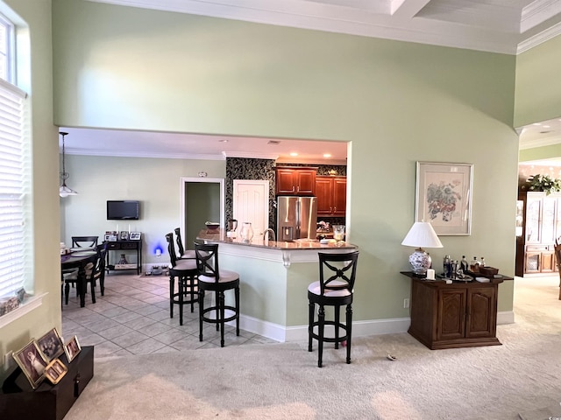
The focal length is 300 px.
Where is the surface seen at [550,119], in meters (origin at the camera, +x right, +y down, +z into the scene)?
(3.06, -1.03, 3.40)

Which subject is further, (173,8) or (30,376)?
(173,8)

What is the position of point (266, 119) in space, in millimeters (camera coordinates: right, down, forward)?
(-146, -975, 3219)

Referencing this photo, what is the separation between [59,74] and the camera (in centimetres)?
279

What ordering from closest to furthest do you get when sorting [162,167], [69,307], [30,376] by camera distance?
[30,376], [69,307], [162,167]

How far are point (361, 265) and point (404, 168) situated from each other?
1257mm

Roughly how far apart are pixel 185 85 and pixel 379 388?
10.9 feet

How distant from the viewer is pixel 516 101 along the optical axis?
12.3ft

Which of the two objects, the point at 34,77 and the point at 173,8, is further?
the point at 173,8

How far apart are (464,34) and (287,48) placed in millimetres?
2090

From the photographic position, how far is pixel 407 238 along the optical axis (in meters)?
3.26

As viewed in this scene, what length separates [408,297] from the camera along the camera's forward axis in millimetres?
3617

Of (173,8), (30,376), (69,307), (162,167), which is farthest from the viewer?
(162,167)

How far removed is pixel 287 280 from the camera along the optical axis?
3.34 meters

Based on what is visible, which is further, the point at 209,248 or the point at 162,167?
the point at 162,167

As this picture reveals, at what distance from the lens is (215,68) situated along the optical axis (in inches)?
122

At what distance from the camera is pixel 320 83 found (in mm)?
3316

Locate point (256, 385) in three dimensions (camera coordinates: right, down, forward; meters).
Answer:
(-0.20, 1.47, 2.51)

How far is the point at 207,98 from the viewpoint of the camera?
10.1 ft

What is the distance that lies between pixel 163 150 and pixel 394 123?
16.0ft

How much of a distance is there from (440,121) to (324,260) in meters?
2.33

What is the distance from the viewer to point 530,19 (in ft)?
10.8

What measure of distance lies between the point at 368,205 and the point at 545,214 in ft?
18.7
